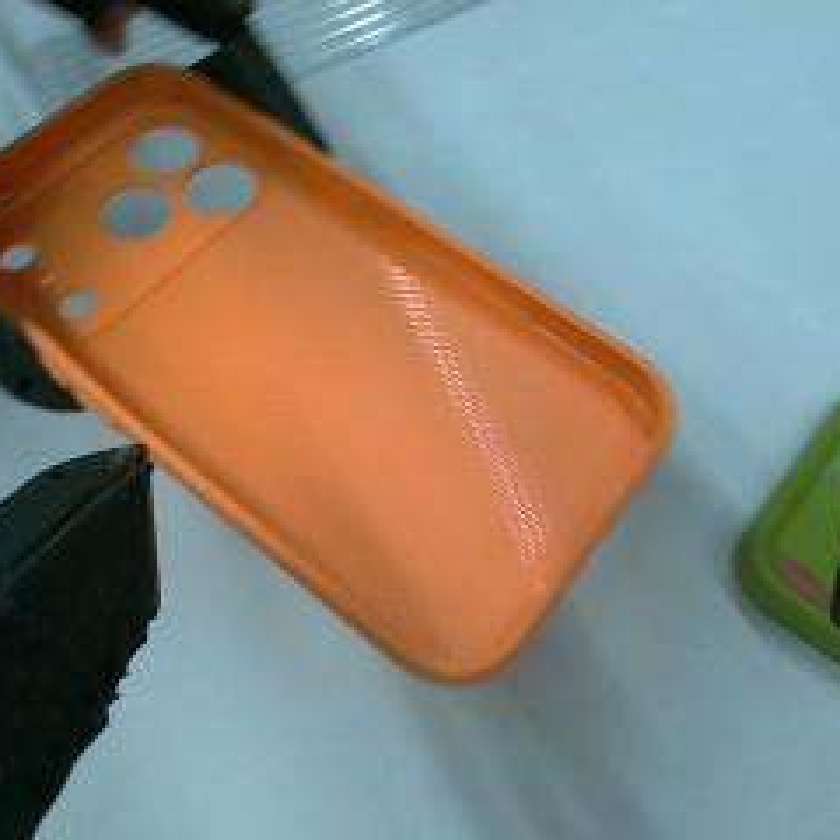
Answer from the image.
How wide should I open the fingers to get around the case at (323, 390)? About 7.6 centimeters.
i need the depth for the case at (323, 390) About 15.8 centimeters.
